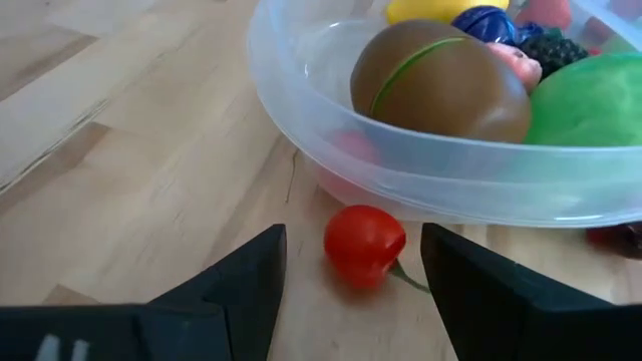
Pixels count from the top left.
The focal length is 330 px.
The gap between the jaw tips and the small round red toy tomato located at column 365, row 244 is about 1.0 cm.
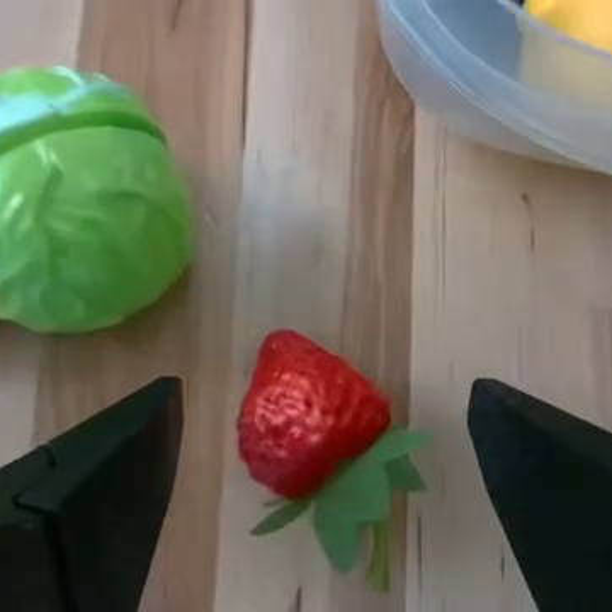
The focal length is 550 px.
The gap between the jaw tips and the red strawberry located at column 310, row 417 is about 1.3 cm.
